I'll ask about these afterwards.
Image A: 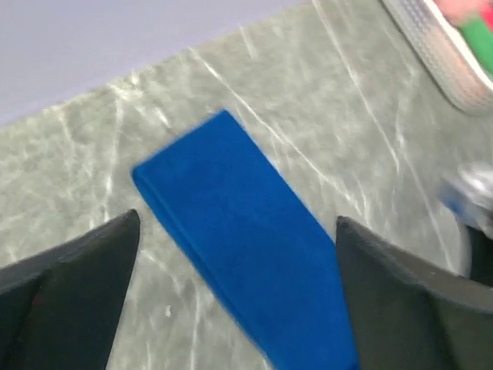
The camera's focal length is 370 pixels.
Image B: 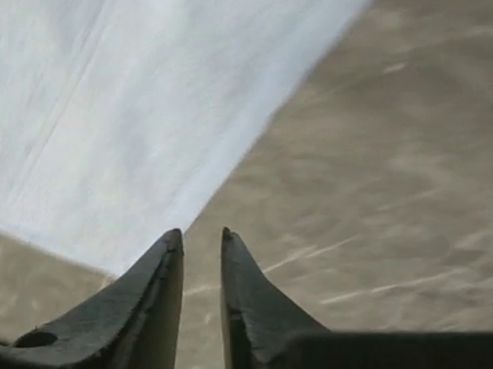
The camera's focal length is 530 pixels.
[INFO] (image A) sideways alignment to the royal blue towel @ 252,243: Right: 0.006 m
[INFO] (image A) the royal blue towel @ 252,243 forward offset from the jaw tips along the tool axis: 0.140 m
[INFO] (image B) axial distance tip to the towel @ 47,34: 0.094 m
